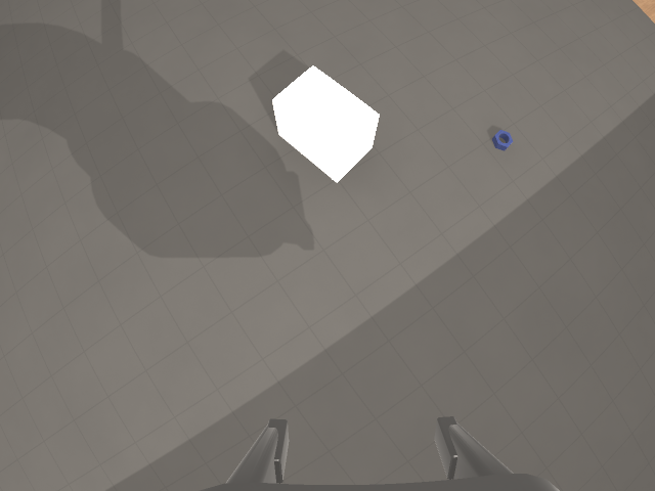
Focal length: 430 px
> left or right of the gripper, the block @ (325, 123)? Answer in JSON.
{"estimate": "left"}
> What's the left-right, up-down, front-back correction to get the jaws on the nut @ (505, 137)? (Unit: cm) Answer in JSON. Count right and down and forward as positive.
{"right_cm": 11.5, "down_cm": -11.5, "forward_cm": 17.0}
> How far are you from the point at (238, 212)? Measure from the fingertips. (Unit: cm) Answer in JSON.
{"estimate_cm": 17.2}
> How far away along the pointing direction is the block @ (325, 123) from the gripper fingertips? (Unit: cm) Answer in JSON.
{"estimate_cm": 12.1}
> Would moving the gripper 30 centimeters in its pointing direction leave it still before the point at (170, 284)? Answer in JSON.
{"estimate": false}
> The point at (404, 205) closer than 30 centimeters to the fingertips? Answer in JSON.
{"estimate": true}
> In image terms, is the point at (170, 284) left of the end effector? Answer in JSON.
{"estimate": true}
